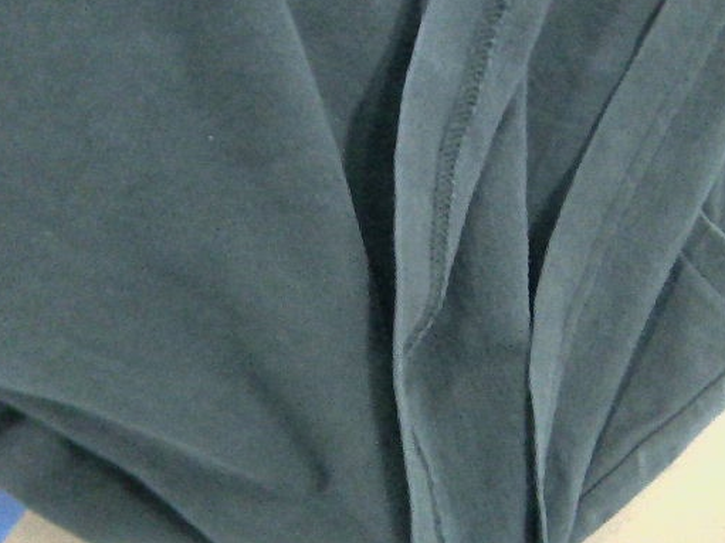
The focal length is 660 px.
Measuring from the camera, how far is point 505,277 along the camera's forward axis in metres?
0.193

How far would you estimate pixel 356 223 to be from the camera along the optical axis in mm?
182

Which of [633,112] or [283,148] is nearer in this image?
[283,148]

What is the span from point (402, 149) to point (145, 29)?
3.07 inches

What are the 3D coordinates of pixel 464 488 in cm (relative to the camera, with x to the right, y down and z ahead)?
(2.9, 6.3, 18.7)

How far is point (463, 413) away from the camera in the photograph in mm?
190

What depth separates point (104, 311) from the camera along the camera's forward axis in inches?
6.71

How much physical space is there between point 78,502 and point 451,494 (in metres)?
0.100

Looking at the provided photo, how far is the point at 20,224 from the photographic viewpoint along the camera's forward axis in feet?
0.559

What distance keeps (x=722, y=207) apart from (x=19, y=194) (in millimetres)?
218

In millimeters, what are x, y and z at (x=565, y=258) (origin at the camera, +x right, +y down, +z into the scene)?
(63, -4, 202)

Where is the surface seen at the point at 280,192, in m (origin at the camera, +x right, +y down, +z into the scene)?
(-0.022, -0.022, 0.180)

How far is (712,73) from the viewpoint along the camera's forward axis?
0.212 metres

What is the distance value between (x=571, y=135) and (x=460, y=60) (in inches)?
1.77

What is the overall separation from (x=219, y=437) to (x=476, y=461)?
0.241 ft

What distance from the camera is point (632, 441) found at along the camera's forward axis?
0.202m

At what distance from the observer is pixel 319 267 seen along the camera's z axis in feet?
0.587

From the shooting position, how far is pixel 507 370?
191 millimetres

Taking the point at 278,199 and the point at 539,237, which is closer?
the point at 278,199

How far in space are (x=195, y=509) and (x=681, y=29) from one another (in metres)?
0.210
